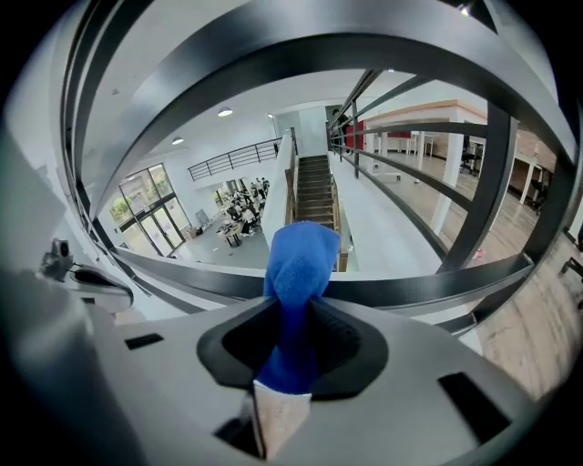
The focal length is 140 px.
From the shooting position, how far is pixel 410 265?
0.459 m

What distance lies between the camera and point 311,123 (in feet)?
19.275

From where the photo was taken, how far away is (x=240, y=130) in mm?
5304

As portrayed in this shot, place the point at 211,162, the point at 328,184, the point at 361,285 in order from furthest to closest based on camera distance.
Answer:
the point at 211,162 > the point at 328,184 > the point at 361,285

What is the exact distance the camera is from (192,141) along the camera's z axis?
5.635 metres

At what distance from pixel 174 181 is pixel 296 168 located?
664.7 cm

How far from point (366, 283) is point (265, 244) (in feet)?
16.886

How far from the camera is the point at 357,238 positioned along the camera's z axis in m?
1.125

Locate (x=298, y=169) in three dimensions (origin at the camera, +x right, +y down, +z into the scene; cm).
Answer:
(18.4, -231.7, 517.9)

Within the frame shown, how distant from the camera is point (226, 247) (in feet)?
18.632

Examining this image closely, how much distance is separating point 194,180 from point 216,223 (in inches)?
116.37

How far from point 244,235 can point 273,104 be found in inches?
228.73

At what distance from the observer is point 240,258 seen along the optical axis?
4.909 metres

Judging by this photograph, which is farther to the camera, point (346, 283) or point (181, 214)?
point (181, 214)

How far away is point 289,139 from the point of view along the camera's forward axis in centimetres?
452.7

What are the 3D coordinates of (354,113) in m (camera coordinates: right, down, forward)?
(0.612, -1.154, 1.070)

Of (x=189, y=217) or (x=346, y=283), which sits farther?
(x=189, y=217)

